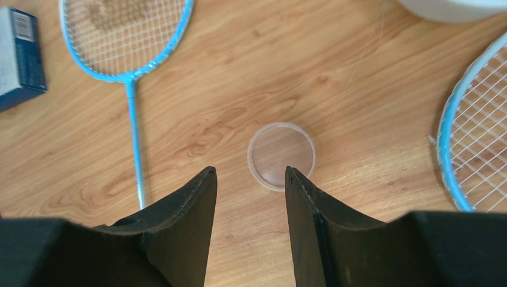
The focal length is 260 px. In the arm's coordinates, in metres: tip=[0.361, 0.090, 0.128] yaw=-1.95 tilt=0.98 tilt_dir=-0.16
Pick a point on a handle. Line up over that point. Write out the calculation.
Handle: at (129, 84)
Going straight down, the gripper lands at: (281, 167)
Error right in the image ≈ -0.173 m
Error up in the image ≈ 0.096 m
Image right, in the arm's axes = (cos(yaw), sin(yaw)) = (cos(-1.95), sin(-1.95)) = (-0.370, -0.929)
Image up, in the arm's axes = (-sin(yaw), cos(yaw)) = (0.929, -0.370)
Move = error right × image right + error up × image up = -0.173 × (-0.370, -0.929) + 0.096 × (0.929, -0.370) = (0.153, 0.125) m
Goal = tip + move = (0.361, 0.090) + (0.153, 0.125) = (0.514, 0.215) m
Length of the move = √(0.153² + 0.125²) = 0.198 m
Already lined up (within 0.02 m)? 0.198 ≥ 0.02, so no
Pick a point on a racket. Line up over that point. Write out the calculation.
Racket: at (122, 33)
Going straight down, the gripper lands at: (281, 167)
Error right in the image ≈ -0.190 m
Error up in the image ≈ 0.162 m
Image right, in the arm's axes = (cos(yaw), sin(yaw)) = (cos(-1.95), sin(-1.95)) = (-0.370, -0.929)
Image up, in the arm's axes = (-sin(yaw), cos(yaw)) = (0.929, -0.370)
Move = error right × image right + error up × image up = -0.190 × (-0.370, -0.929) + 0.162 × (0.929, -0.370) = (0.221, 0.117) m
Goal = tip + move = (0.361, 0.090) + (0.221, 0.117) = (0.582, 0.207) m
Length of the move = √(0.221² + 0.117²) = 0.250 m
Already lined up (within 0.02 m)? 0.250 ≥ 0.02, so no
